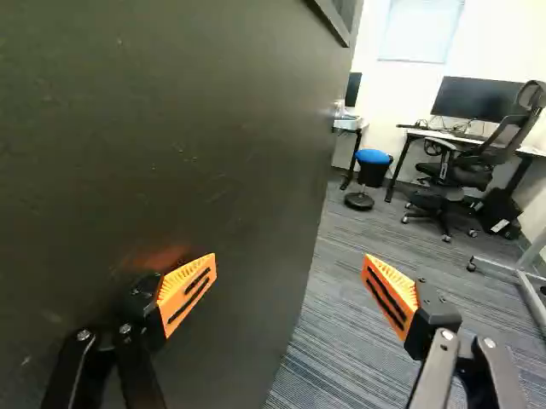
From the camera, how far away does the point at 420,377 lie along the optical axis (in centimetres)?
8.2

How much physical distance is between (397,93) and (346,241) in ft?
6.53

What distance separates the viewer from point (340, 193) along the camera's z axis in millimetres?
2505

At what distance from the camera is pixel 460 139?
1947 mm

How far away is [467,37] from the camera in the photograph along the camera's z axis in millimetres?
1963

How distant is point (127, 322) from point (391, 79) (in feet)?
10.26

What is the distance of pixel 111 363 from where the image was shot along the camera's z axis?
0.10m

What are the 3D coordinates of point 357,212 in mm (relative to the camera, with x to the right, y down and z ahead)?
(812, -10, 2151)

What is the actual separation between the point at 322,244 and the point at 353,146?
185.2 centimetres

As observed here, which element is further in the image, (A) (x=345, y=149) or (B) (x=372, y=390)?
(A) (x=345, y=149)

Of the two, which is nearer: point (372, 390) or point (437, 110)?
point (372, 390)

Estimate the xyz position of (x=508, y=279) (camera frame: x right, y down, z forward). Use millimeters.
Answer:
(1685, 485, 1444)

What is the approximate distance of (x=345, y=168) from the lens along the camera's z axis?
306.8cm

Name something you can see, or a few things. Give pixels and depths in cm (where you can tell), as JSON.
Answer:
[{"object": "door", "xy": [188, 127]}, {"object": "office chair", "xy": [465, 166], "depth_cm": 163.4}, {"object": "blue-topped stool", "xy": [372, 158], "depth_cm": 189.4}]

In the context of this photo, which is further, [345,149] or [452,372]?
[345,149]

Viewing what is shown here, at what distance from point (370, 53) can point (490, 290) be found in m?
2.66

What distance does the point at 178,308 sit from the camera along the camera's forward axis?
13.9 cm

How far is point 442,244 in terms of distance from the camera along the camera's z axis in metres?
1.76
